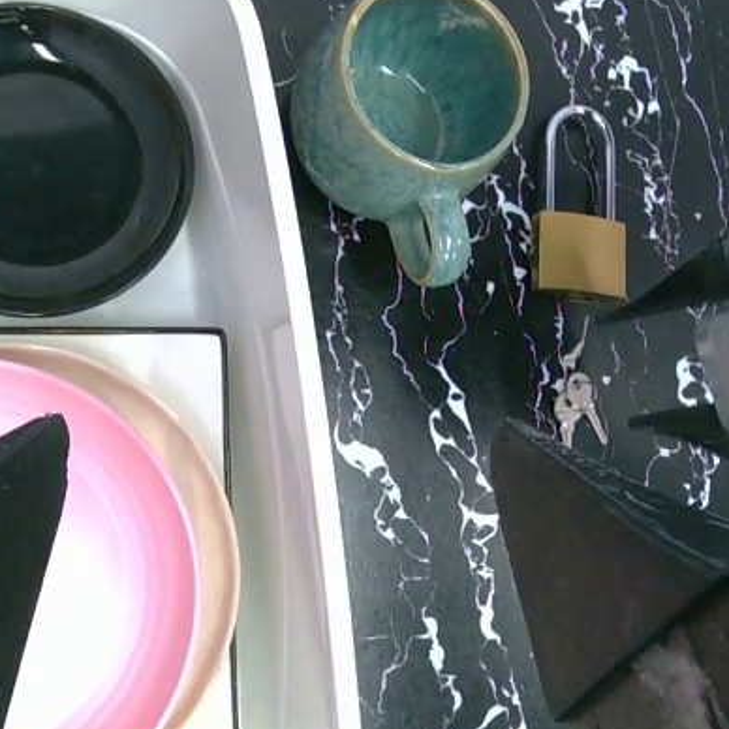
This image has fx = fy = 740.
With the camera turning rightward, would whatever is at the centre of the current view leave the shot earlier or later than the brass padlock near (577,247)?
earlier

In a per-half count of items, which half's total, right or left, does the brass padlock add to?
right

